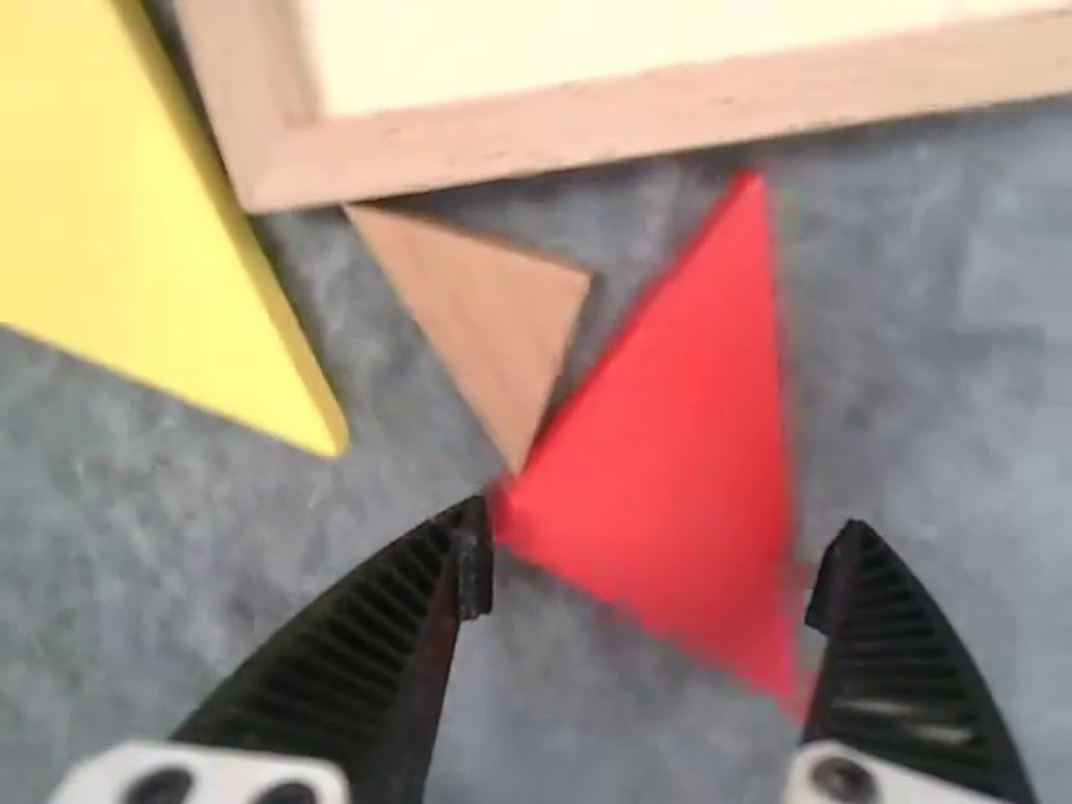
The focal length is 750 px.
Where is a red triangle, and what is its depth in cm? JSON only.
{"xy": [687, 436], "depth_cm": 11.9}
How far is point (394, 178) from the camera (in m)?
0.10
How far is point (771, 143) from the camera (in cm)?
10.7
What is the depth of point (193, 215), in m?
0.10
